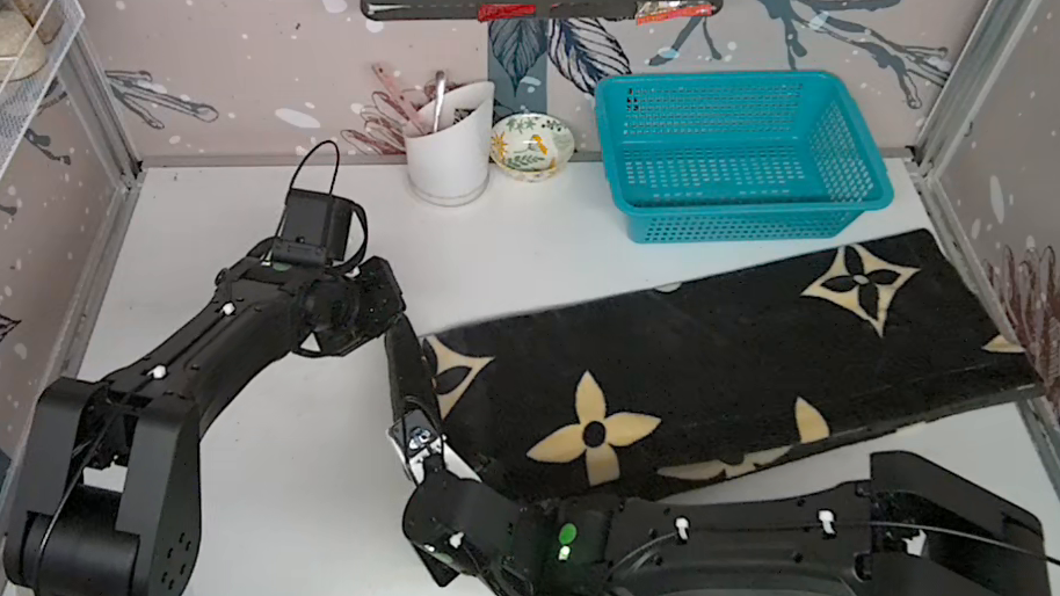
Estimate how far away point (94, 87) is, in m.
1.178
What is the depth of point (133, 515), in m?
0.479
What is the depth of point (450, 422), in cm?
95.2
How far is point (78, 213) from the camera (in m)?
1.189
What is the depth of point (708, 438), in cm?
93.4
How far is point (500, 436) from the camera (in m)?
0.936
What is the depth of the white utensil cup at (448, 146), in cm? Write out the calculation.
Physical size ≈ 16.1 cm
Endpoints: (445, 205), (452, 88)
Apparent size = √((452 - 445)² + (205 - 88)²) = 117 px
Focal length ≈ 840 px
Distance = focal length × physical size / apparent size = 840 × 16.1 / 117 = 115.6 cm
